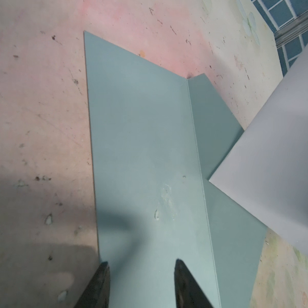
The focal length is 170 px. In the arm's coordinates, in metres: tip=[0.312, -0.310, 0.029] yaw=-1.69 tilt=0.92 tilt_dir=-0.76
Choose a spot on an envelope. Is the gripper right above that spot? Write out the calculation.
Envelope: at (141, 159)
Where the gripper would land: (122, 261)
Offset right in the picture ≈ 0.016 m
Offset up in the picture ≈ 0.063 m
Picture right, in the arm's axes = (cos(yaw), sin(yaw)) = (cos(-1.69), sin(-1.69)) = (-0.119, -0.993)
Picture up, in the arm's axes = (-sin(yaw), cos(yaw)) = (0.993, -0.119)
Move = offset right × picture right + offset up × picture up = 0.016 × (-0.119, -0.993) + 0.063 × (0.993, -0.119) = (0.061, -0.023) m
Target = tip + move = (0.312, -0.310) + (0.061, -0.023) = (0.373, -0.333) m
Length of the move = √(0.061² + (-0.023)²) = 0.065 m
Lined up (within 0.02 m)? 0.065 ≥ 0.02, so no
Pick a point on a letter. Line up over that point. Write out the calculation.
Letter: at (295, 159)
Where the gripper would land: (122, 261)
Offset right in the picture ≈ 0.111 m
Offset up in the picture ≈ 0.064 m
Picture right, in the arm's axes = (cos(yaw), sin(yaw)) = (cos(-1.69), sin(-1.69)) = (-0.119, -0.993)
Picture up, in the arm's axes = (-sin(yaw), cos(yaw)) = (0.993, -0.119)
Move = offset right × picture right + offset up × picture up = 0.111 × (-0.119, -0.993) + 0.064 × (0.993, -0.119) = (0.050, -0.118) m
Target = tip + move = (0.312, -0.310) + (0.050, -0.118) = (0.362, -0.428) m
Length of the move = √(0.050² + (-0.118)²) = 0.128 m
Already lined up (within 0.02 m)? 0.128 ≥ 0.02, so no
